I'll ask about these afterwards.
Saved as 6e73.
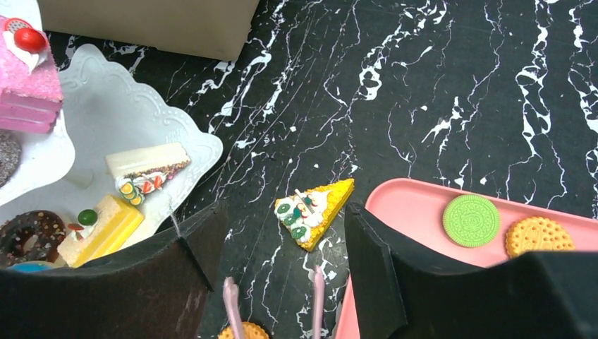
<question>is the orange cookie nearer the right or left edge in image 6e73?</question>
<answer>right</answer>
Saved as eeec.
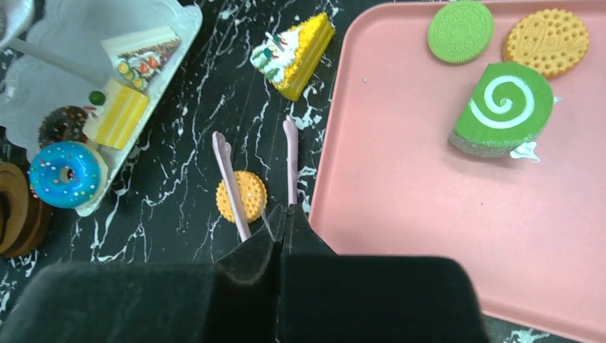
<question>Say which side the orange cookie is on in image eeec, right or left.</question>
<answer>right</answer>
